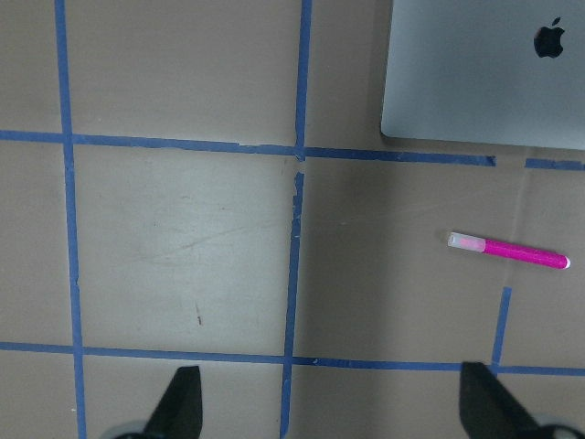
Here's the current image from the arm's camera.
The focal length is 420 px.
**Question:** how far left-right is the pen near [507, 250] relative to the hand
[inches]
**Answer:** 8.4 inches right

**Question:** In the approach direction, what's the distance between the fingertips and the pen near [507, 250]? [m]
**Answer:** 0.295 meters

